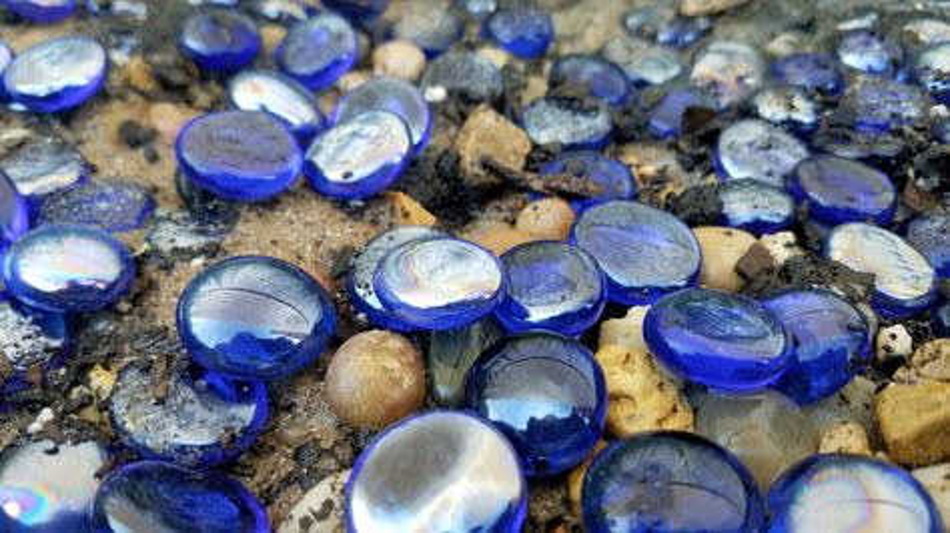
the dark blue glass bead at (255, 317) width (real) = 1.8 cm
the beige rock at (640, 393) depth estimate = 17.4 cm
true distance the dark blue glass bead at (255, 317) to the beige rock at (640, 393) = 4.5 cm
